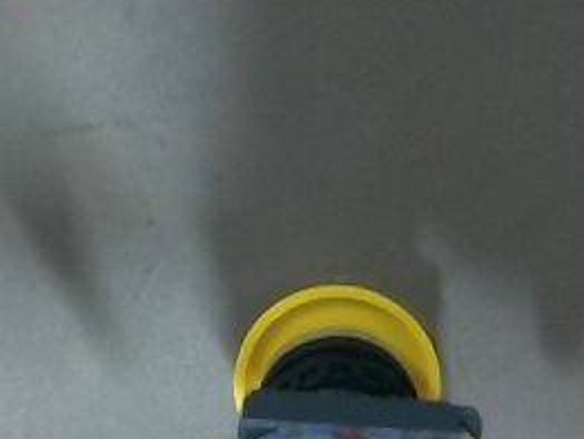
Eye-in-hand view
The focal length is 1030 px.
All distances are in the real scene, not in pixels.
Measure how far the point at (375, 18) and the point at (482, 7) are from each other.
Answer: 20 millimeters
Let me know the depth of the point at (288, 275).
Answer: 200 millimeters
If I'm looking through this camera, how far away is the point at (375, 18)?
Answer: 187 millimeters
